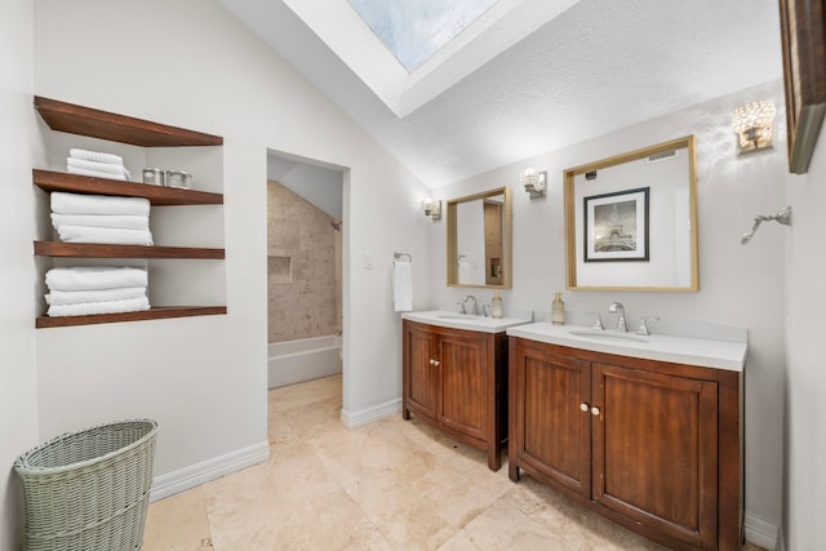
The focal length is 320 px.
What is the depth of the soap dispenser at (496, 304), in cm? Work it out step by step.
Endpoints: (497, 290), (496, 318)
Physical size ≈ 20.1 cm
Size in pixels = sqrt((497 - 496)^2 + (318 - 290)^2) = 28 px
Distance from the camera = focal length * physical size / size in pixels = 320 * 20.1 / 28 = 229.7 cm
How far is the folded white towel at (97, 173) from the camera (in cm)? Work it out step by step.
Endpoints: (66, 169), (128, 179)
Physical size ≈ 29.1 cm
Size in pixels = sqrt((128 - 66)^2 + (179 - 169)^2) = 63 px
Distance from the camera = focal length * physical size / size in pixels = 320 * 29.1 / 63 = 147.8 cm
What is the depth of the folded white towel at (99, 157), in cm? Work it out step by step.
Endpoints: (69, 152), (123, 161)
Physical size ≈ 25.7 cm
Size in pixels = sqrt((123 - 69)^2 + (161 - 152)^2) = 55 px
Distance from the camera = focal length * physical size / size in pixels = 320 * 25.7 / 55 = 149.5 cm
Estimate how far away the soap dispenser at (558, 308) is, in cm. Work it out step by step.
Endpoints: (558, 292), (558, 324)
Physical size ≈ 19.9 cm
Size in pixels = 324 - 292 = 32 px
Distance from the camera = focal length * physical size / size in pixels = 320 * 19.9 / 32 = 199.0 cm
